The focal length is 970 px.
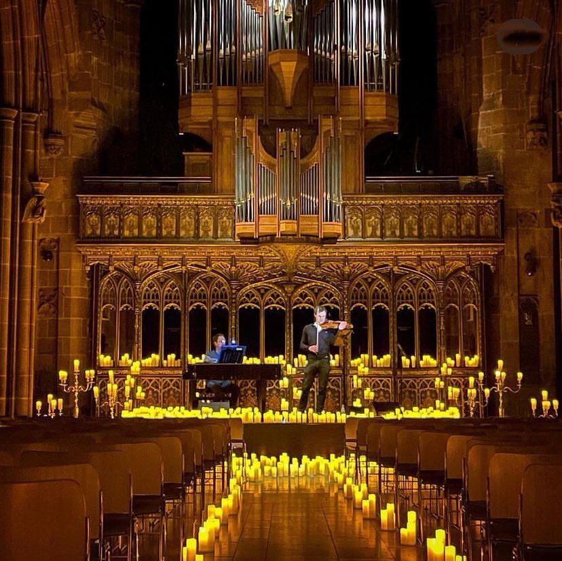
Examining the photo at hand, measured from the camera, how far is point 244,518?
9.68 m

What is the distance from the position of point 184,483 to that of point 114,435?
2.62 ft

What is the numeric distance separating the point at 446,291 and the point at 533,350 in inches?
88.9

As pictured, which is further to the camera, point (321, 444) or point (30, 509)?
point (321, 444)

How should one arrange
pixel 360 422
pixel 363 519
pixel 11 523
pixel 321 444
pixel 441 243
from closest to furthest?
pixel 11 523, pixel 363 519, pixel 360 422, pixel 321 444, pixel 441 243

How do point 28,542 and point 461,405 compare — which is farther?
point 461,405

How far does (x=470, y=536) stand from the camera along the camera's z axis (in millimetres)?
7070

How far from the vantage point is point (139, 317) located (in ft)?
69.6

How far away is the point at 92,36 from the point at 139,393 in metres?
8.47

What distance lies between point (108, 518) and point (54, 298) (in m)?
15.5

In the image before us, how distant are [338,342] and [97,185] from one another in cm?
673

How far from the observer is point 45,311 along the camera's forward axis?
21.4 metres

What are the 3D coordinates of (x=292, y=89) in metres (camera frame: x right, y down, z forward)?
(0.25, -4.23, 21.53)

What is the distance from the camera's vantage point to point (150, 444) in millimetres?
7004

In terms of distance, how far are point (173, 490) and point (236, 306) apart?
13.5 metres

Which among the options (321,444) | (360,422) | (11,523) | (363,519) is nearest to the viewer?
(11,523)

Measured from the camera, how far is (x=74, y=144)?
21984 mm

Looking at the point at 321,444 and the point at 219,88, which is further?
the point at 219,88

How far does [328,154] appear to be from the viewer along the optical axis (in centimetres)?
2034

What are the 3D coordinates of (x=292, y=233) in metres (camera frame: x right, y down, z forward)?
(0.23, -0.95, 19.84)

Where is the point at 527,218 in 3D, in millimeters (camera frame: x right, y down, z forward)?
(5370, -1359, 21203)

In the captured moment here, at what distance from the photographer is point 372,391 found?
69.0ft

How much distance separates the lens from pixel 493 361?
21172 millimetres
